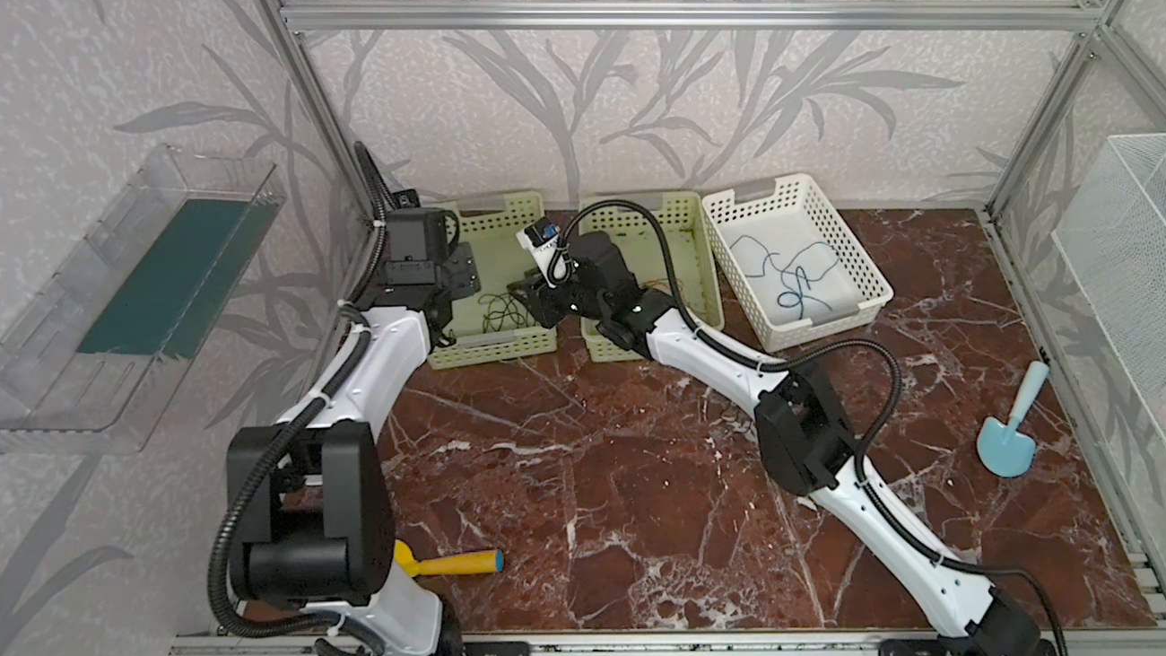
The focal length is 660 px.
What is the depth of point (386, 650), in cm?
60.1
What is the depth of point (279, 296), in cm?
100.7
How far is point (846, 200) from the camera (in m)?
1.27
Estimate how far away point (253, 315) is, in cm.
94.0
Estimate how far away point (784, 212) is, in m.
1.21
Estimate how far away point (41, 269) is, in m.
0.62
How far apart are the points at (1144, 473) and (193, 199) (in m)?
1.31
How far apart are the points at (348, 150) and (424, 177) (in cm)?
13.8
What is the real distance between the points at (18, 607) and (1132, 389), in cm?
116.2
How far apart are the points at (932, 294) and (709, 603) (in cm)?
62.2
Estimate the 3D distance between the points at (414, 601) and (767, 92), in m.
0.88
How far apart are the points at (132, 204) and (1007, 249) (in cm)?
133.7
